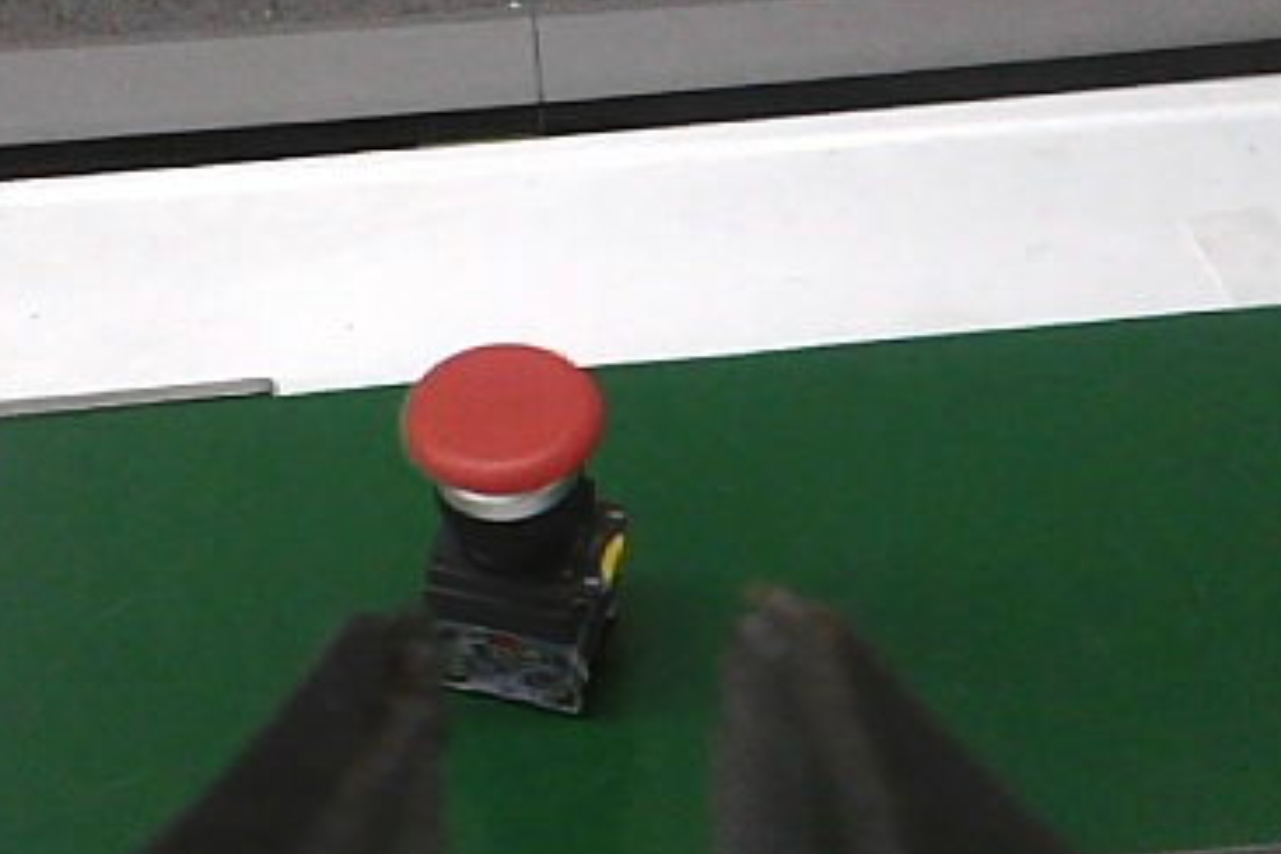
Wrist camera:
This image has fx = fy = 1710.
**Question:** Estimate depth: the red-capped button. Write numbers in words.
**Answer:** thirty-three centimetres

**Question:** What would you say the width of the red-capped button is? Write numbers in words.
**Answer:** four centimetres

